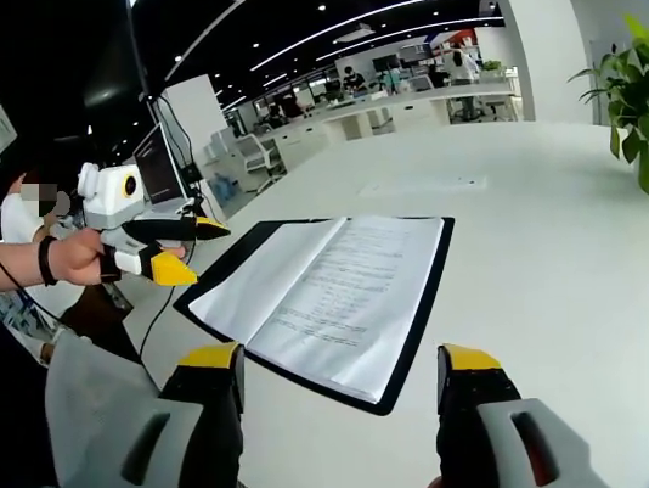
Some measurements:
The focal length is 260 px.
**Question:** So how far away from us is the point at (214, 155) in this picture?
**Answer:** 382.8 centimetres

**Question:** So how far away from us is the point at (532, 205) in this picture?
**Answer:** 32.3 centimetres

**Question:** So how far away from us is the point at (365, 368) in this picture?
**Answer:** 22.2 centimetres

**Question:** So how far away from us is the point at (233, 332) in this picture?
**Answer:** 33.6 centimetres

**Question:** So how far away from us is the point at (407, 237) in this picture?
**Answer:** 37.6 centimetres

**Question:** So how far away from us is the point at (379, 257) in this picture?
**Answer:** 36.1 centimetres

**Question:** Taking depth into account, what's the distance between the point at (379, 257) and the point at (407, 237)?
**Answer:** 5.7 centimetres

